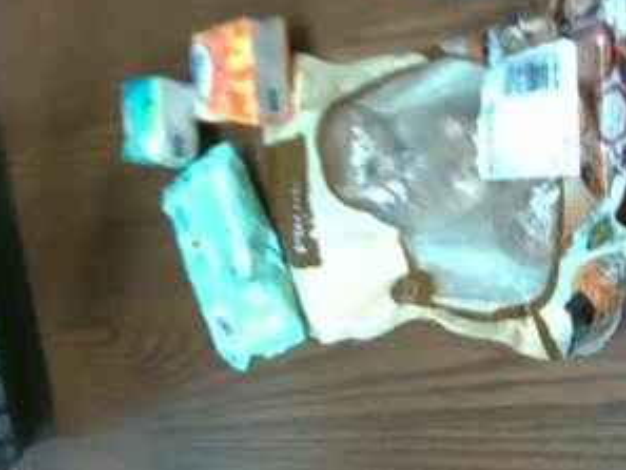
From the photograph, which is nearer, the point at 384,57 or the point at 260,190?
the point at 384,57

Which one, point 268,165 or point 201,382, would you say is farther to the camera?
point 201,382

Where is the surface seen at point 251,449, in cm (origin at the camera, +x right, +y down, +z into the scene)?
(-4.1, 14.7, 46.6)

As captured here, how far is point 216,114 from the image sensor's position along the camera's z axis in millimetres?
386

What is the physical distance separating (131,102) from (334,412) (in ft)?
0.74

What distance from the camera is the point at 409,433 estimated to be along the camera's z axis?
36.6 centimetres

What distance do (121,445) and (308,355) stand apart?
269mm

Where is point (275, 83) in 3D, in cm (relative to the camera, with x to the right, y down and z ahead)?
(-1.9, -7.8, 35.5)

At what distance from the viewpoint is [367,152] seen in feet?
1.06

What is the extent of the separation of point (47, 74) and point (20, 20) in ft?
0.20

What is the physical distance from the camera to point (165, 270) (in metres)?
0.51

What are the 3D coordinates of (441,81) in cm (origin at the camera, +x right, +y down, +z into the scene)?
(5.7, -6.7, 29.8)

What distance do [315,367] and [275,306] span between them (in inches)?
1.87

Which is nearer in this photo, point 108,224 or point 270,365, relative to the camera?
point 270,365

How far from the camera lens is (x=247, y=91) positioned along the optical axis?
0.35m

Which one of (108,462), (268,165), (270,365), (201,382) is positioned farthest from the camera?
(108,462)

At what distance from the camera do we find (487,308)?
295 mm

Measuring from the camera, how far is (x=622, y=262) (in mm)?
242

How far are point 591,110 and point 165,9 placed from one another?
1.006 feet

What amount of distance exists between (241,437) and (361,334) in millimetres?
168

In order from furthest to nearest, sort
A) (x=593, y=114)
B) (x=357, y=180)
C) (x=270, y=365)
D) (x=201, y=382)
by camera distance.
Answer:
(x=201, y=382) → (x=270, y=365) → (x=357, y=180) → (x=593, y=114)

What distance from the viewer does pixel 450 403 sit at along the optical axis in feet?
1.13

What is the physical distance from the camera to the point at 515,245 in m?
0.27
